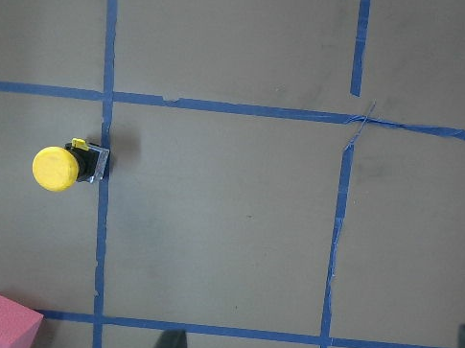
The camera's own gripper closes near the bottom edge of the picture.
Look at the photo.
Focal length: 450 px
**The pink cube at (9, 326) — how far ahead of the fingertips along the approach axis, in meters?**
0.261 m

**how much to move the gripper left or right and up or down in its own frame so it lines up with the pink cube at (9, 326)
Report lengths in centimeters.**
28.7 cm to the left, 11.7 cm down

